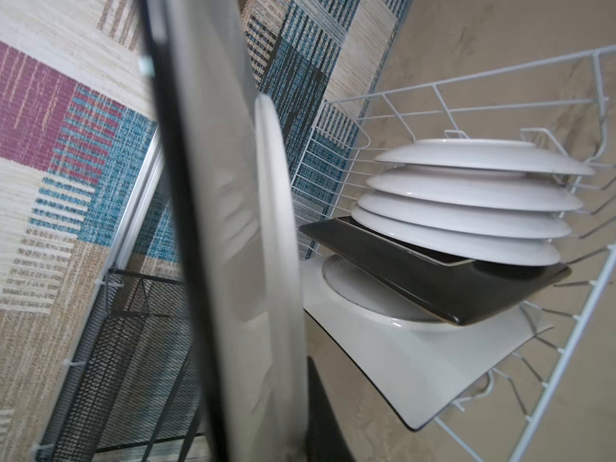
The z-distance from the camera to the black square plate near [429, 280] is 7.8 inches.
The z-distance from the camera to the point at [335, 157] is 24.9 inches.
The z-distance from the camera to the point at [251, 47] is 18.7 inches.
